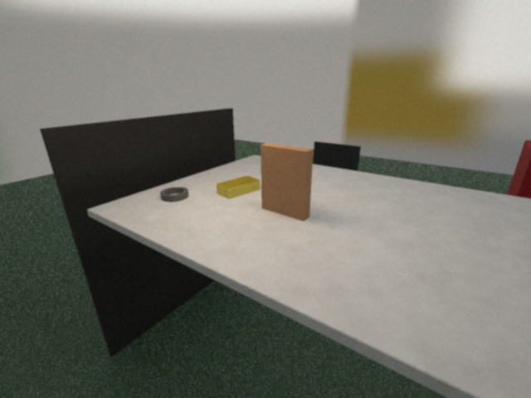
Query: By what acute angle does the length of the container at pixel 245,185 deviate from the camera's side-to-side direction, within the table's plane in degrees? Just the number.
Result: 42
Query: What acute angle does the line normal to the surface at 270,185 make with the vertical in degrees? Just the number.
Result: 90
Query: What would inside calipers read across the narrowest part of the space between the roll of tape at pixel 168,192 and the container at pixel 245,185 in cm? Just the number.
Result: 11
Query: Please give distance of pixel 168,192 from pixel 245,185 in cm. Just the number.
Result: 31
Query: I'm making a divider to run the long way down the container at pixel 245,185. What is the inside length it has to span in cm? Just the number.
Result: 16
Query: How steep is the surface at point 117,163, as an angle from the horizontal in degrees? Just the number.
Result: 90
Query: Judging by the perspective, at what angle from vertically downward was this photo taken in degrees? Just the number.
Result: 68
